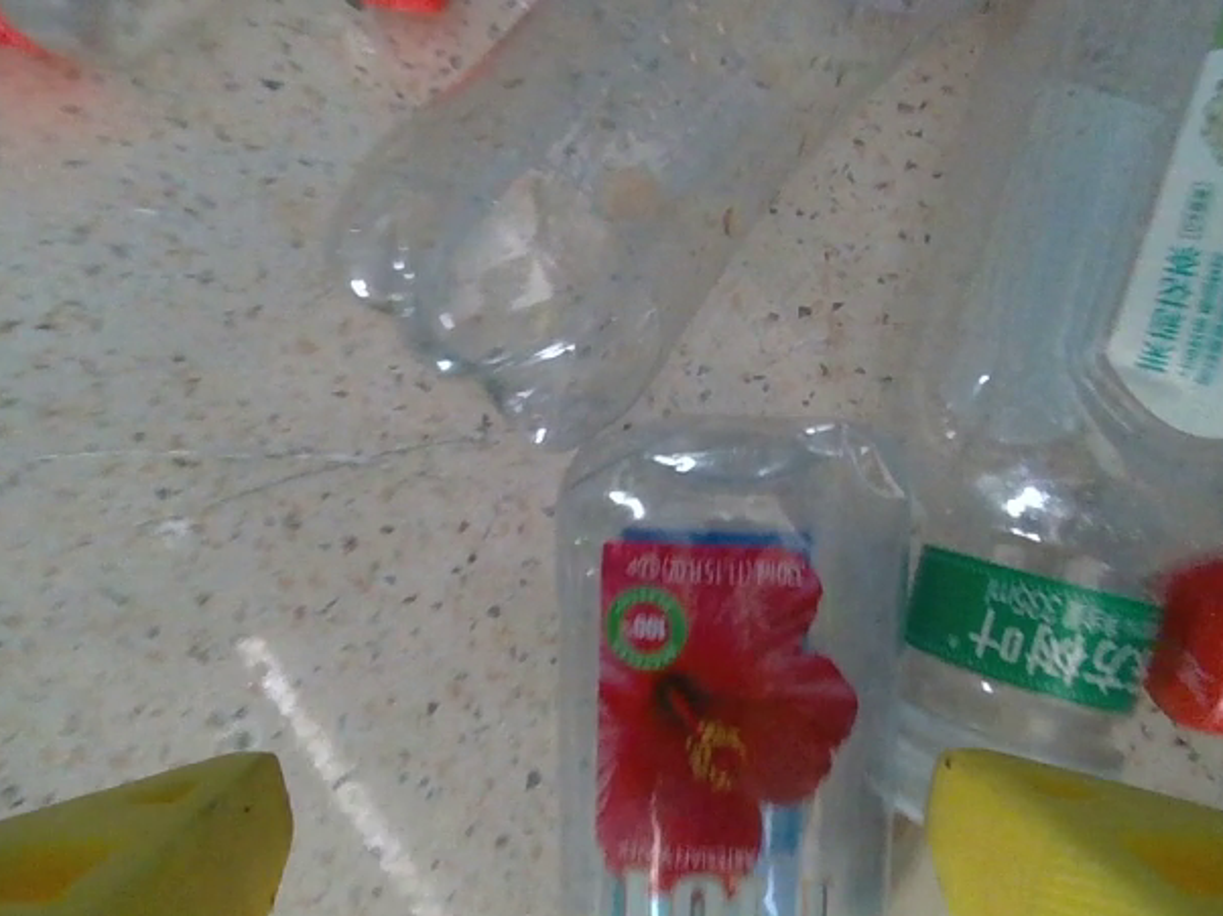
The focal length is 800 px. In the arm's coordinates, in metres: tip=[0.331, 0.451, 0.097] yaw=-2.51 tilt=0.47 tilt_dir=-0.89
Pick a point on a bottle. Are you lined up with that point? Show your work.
Bottle: pixel (547, 222)
Going straight down, the gripper lands at: (609, 724)
Gap right in the picture ≈ -0.010 m
Gap up in the picture ≈ 0.081 m
Picture right, in the arm's axes = (cos(yaw), sin(yaw)) = (cos(-2.51), sin(-2.51)) = (-0.807, -0.590)
Picture up, in the arm's axes = (-sin(yaw), cos(yaw)) = (0.590, -0.807)
Move = gap right * picture right + gap up * picture up = -0.010 * (-0.807, -0.590) + 0.081 * (0.590, -0.807) = (0.056, -0.059) m
Goal = tip + move = (0.331, 0.451) + (0.056, -0.059) = (0.387, 0.392) m
Length of the move = sqrt(0.056^2 + (-0.059)^2) = 0.081 m
Lined up (within 0.02 m)? 0.081 >= 0.02, so no
